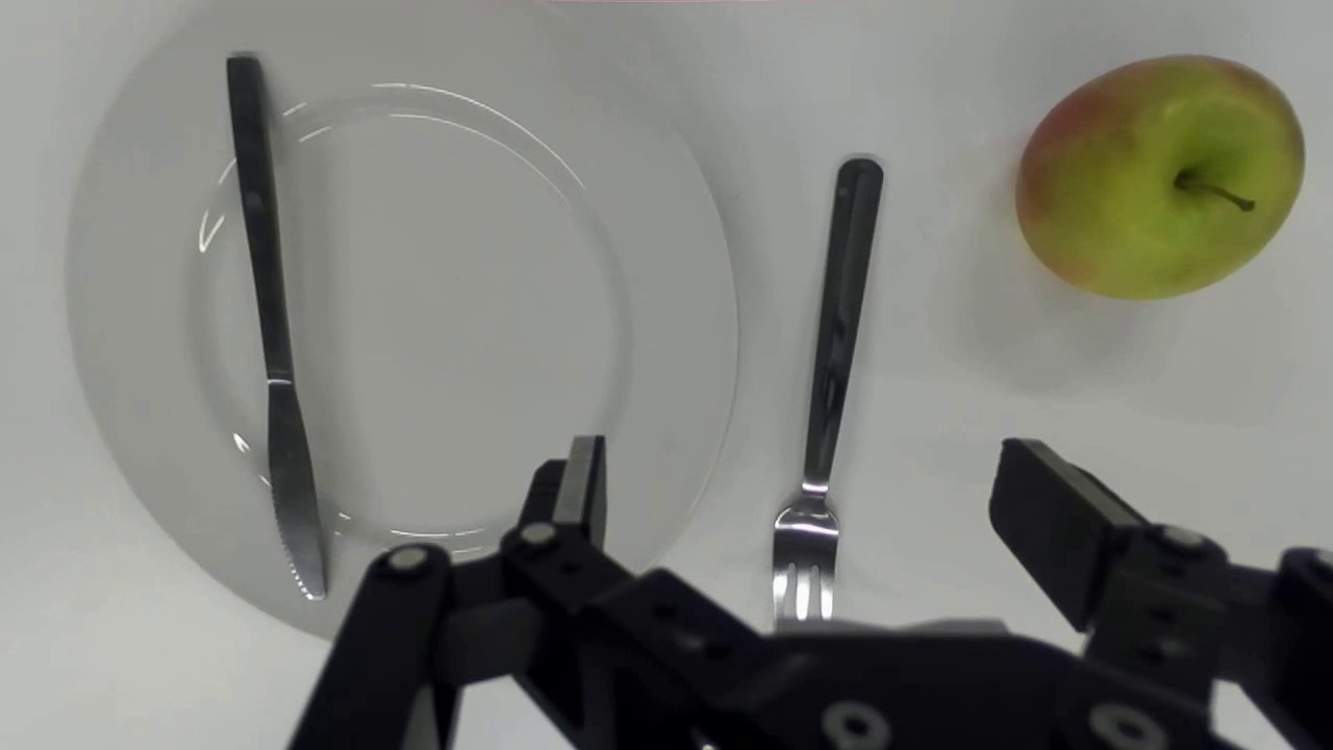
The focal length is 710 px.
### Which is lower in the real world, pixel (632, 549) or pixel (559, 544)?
pixel (632, 549)

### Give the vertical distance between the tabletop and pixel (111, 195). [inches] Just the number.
0.9

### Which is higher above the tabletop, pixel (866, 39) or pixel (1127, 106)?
pixel (1127, 106)

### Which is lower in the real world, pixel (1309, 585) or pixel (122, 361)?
pixel (122, 361)

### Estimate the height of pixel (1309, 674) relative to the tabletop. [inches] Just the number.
6.5

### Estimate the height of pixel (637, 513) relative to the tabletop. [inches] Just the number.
0.7

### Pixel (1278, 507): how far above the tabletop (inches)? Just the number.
0.0

